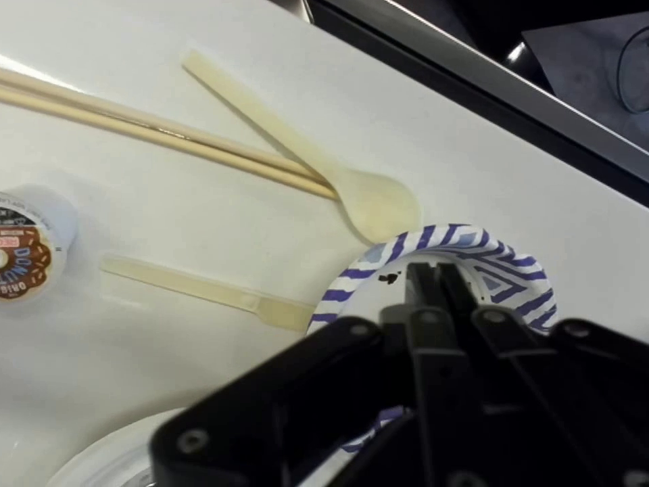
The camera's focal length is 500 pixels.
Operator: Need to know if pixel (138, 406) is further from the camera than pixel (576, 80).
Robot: no
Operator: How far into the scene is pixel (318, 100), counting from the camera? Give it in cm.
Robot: 25.0
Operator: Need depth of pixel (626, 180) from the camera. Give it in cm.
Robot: 36.1
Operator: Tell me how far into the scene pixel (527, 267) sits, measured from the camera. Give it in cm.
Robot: 26.2
